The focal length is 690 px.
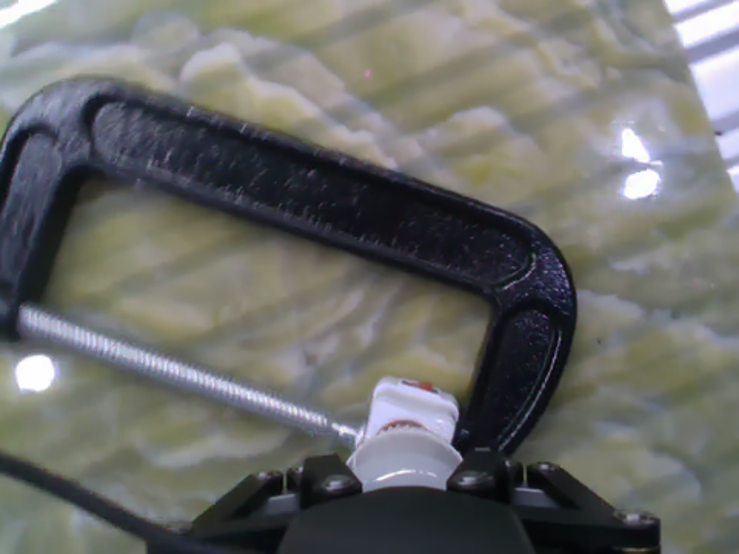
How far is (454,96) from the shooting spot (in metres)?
0.351

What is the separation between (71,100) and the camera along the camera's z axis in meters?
0.349

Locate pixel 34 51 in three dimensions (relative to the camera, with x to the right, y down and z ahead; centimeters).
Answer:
(-16.9, -11.4, 36.4)

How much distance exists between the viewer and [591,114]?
0.346m

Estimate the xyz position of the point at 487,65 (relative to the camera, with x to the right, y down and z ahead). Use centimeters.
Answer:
(6.0, -10.8, 34.9)

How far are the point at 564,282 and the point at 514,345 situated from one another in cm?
3.9

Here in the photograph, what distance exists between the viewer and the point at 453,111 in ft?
1.152

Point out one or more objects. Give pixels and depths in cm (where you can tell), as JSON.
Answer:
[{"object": "c-clamp", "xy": [282, 170], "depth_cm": 34.5}, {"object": "light bulb", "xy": [404, 436]}]

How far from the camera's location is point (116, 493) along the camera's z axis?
1.205 feet

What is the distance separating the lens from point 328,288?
1.173 feet

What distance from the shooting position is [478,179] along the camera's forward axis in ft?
1.151

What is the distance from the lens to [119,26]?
14.23 inches

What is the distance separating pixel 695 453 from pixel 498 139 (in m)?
0.189

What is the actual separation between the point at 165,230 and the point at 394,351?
5.20 inches

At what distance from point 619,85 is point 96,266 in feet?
0.923
